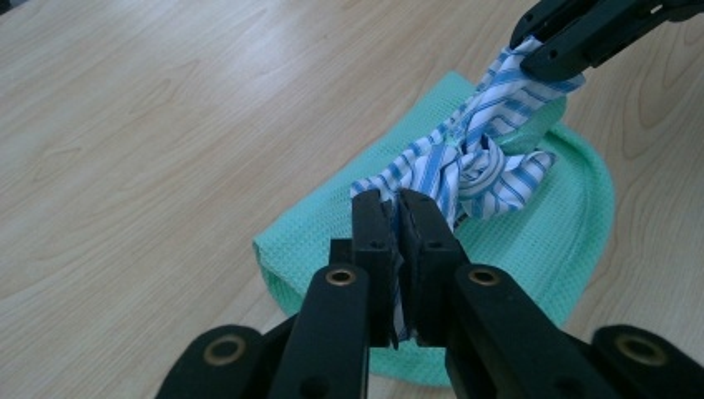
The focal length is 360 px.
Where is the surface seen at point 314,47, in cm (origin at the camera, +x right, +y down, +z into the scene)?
(-2.8, -11.1, 26.3)

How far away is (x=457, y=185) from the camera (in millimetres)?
143

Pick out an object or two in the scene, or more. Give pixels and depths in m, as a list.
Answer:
- striped cloth (472, 158): 0.145 m
- green cloth (533, 241): 0.179 m

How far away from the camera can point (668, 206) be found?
0.618 feet

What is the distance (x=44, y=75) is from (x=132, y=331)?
21.8 cm

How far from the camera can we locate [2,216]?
8.16 inches

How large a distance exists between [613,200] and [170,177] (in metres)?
0.248

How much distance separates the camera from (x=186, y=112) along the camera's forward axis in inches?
9.42

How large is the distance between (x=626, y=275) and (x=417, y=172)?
119 mm

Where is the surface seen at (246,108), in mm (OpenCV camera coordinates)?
(-70, -60, 238)

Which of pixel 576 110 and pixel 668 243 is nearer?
pixel 668 243

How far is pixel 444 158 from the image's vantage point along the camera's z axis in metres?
0.143

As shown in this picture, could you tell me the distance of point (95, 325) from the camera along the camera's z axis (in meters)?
0.175

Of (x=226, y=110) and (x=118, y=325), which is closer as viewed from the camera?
(x=118, y=325)

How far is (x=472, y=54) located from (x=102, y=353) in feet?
0.918

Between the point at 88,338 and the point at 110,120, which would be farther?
the point at 110,120

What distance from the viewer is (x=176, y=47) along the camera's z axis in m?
0.272

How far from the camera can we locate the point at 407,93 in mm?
237
